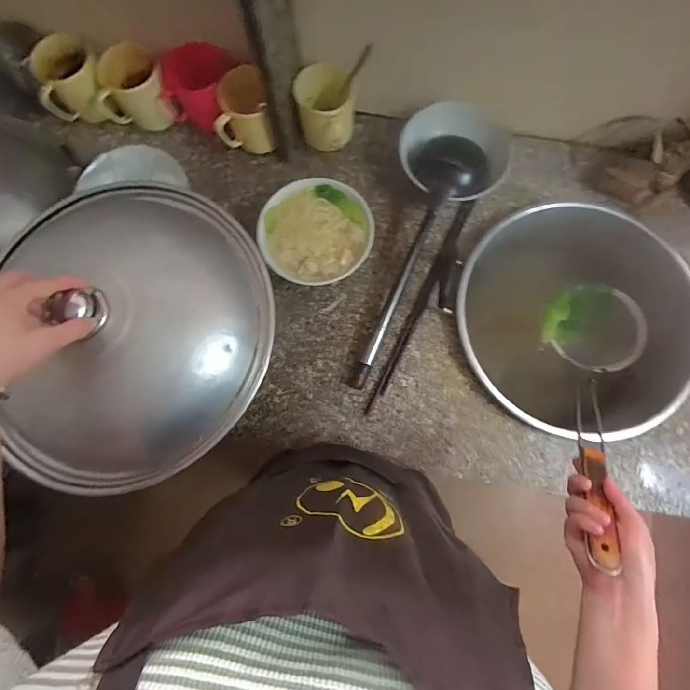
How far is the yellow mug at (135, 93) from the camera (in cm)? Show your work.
Opposite edges: (135, 44), (135, 125)
Actual span ≈ 14.3 cm
Span in pixels = 125 - 44 = 81 px
Focal length ≈ 370 px
Distance from the camera = focal length * actual span / span in pixels = 370 * 14.3 / 81 = 65.3 cm
